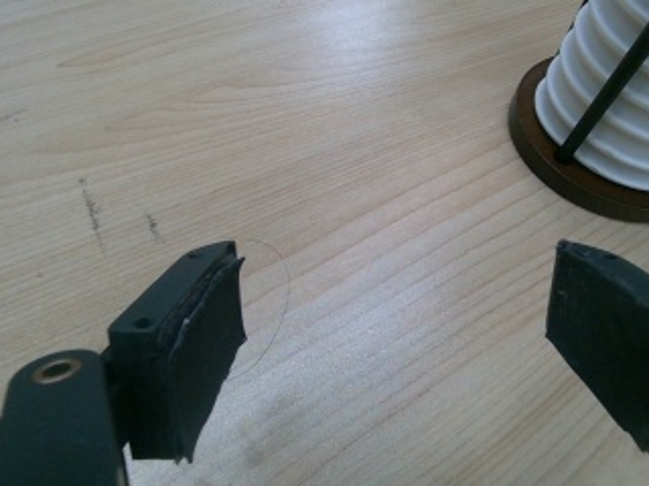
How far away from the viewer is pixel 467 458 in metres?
0.145

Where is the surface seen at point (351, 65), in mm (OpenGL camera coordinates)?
(15, 98, -241)

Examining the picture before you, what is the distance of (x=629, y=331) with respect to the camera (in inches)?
2.84

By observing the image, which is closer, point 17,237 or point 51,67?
point 17,237

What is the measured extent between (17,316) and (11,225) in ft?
0.139

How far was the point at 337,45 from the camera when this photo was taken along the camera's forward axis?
9.83 inches

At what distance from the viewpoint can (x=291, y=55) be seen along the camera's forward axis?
24.5 cm

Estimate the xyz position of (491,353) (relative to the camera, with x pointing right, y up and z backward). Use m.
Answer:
(0.063, -0.042, -0.163)

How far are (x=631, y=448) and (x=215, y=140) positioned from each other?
0.688ft

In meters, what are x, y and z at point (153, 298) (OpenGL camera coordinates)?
(-0.029, -0.009, -0.076)

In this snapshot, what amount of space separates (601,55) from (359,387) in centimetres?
15.9

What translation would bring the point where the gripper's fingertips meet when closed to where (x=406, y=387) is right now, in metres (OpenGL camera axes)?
(0.014, -0.045, -0.044)

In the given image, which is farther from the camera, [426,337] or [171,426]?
[426,337]

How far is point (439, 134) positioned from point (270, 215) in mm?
95

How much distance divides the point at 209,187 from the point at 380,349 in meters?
0.103

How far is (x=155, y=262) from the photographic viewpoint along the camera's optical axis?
7.08 inches

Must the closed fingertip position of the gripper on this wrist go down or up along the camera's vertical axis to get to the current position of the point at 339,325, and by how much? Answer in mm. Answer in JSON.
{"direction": "down", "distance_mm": 24}

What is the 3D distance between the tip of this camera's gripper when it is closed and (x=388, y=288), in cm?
6.4

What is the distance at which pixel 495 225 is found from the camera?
191 mm

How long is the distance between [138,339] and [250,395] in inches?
3.81

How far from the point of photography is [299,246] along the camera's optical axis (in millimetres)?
185

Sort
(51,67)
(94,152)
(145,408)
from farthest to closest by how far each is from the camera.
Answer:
1. (51,67)
2. (94,152)
3. (145,408)

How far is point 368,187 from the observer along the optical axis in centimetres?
20.1

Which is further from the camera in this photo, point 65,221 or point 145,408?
point 65,221

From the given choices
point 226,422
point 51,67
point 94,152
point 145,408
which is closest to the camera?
point 145,408

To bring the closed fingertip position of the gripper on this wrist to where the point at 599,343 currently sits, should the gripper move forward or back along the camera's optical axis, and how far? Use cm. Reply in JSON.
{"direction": "back", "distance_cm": 3.3}

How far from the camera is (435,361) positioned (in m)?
0.161
